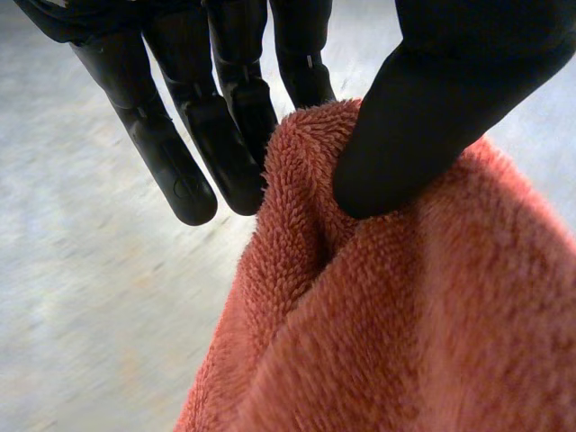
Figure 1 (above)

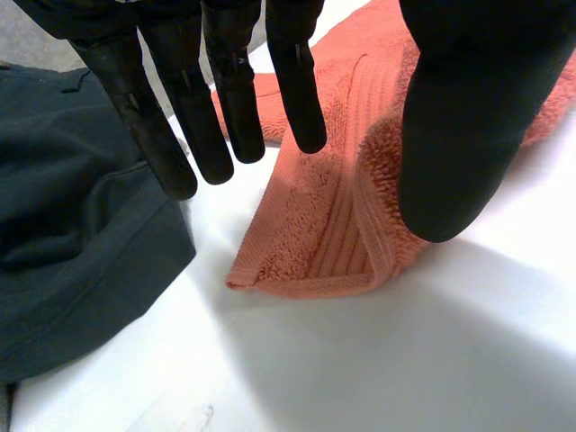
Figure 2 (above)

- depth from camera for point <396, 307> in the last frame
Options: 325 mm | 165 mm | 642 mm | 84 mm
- 165 mm
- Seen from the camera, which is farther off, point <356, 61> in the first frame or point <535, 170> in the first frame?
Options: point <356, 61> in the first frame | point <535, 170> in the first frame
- point <356, 61> in the first frame
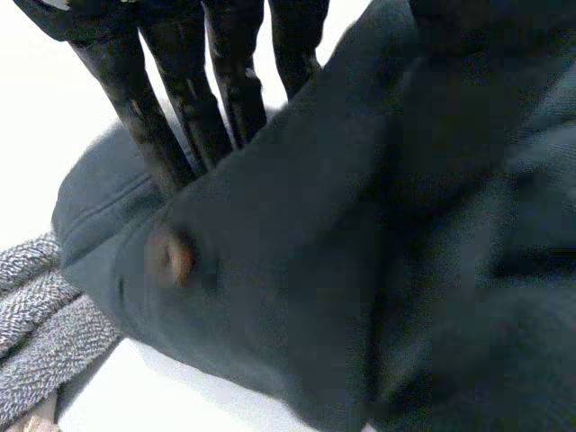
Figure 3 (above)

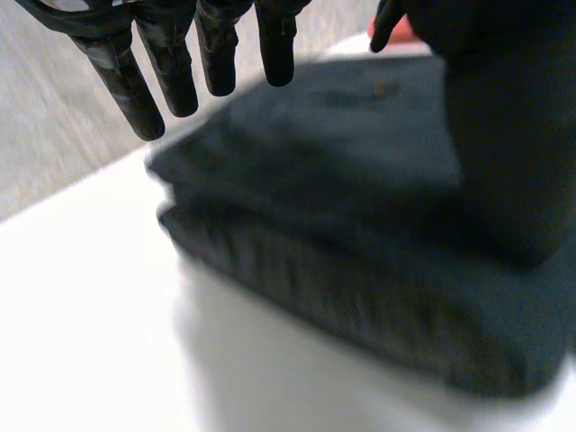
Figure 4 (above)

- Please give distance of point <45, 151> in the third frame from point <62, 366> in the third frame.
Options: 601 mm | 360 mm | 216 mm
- 360 mm
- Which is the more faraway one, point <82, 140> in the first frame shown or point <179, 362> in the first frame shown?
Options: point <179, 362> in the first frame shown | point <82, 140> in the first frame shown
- point <82, 140> in the first frame shown
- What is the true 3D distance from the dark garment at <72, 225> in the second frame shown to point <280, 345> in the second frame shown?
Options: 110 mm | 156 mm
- 156 mm
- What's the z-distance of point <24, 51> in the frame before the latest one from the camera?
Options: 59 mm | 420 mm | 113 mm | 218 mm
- 420 mm
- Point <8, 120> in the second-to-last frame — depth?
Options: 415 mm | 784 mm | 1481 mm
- 415 mm
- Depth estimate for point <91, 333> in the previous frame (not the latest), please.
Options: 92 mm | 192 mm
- 192 mm
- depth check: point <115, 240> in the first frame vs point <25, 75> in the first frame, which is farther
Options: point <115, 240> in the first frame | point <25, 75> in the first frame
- point <25, 75> in the first frame
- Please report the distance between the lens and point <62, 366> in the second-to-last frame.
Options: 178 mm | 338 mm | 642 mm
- 178 mm
